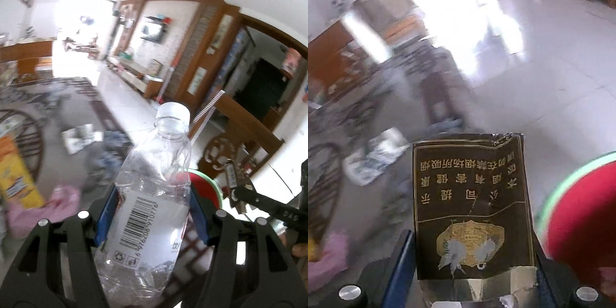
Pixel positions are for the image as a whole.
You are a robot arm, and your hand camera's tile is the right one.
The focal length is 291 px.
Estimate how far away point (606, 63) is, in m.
1.505
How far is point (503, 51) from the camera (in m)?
2.092
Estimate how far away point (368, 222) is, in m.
0.365
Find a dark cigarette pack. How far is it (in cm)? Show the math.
Position in the image: (473, 218)
Edge pixels: (470, 134), (478, 302)
Span in pixels = sqrt((478 - 470)^2 + (302 - 134)^2) = 168 px
Physical span ≈ 6.5 cm
Distance = focal length * physical span / span in pixels = 291 * 6.5 / 168 = 11.3 cm
